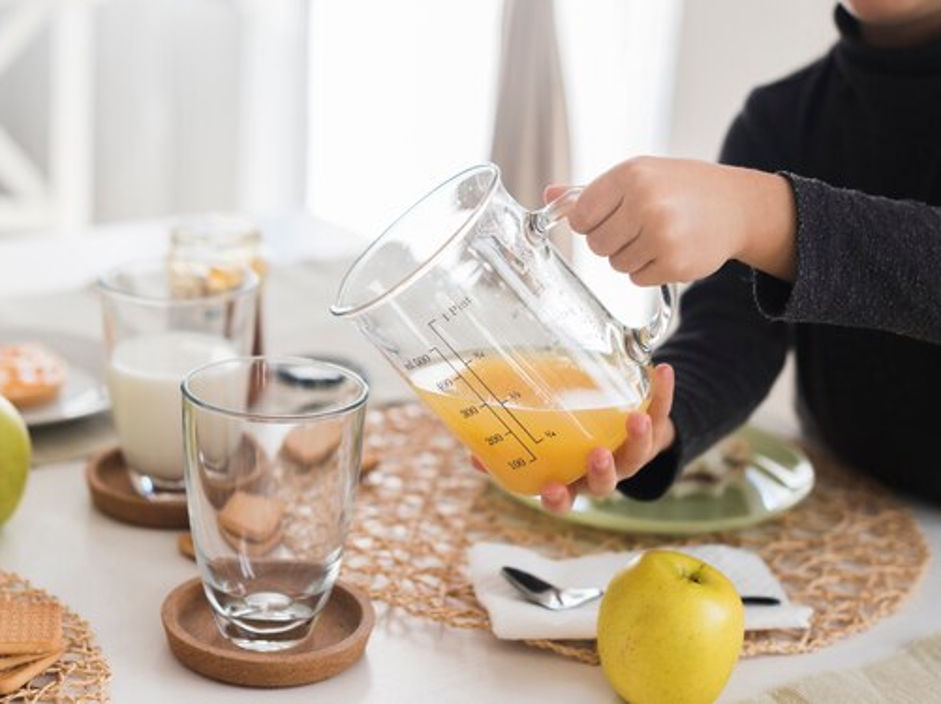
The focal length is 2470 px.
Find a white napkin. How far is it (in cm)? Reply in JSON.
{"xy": [596, 577], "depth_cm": 137.3}
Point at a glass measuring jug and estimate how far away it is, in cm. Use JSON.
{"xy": [500, 329], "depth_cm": 121.4}
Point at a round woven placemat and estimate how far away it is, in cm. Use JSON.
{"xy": [462, 511], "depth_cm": 149.8}
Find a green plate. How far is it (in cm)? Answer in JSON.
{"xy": [710, 513], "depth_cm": 149.8}
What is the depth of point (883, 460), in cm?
159.3
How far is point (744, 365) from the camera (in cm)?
158.0
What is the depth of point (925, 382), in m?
1.597
